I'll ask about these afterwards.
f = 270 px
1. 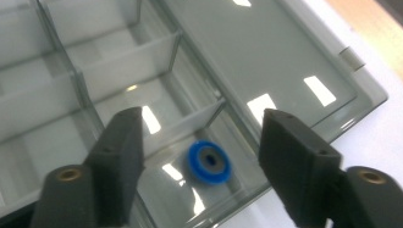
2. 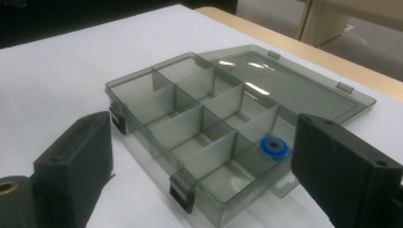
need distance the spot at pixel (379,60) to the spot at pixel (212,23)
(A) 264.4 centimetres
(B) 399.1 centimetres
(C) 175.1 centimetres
C

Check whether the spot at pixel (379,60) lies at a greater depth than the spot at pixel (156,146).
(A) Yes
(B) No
A

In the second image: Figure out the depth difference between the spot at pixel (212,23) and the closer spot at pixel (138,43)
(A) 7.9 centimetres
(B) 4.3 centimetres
A

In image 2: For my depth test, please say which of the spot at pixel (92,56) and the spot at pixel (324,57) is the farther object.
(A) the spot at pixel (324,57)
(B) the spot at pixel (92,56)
A

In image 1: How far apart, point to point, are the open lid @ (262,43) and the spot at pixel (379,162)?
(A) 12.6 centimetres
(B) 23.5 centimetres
A

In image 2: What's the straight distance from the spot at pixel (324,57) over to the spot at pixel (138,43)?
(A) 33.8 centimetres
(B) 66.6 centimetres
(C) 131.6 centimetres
A

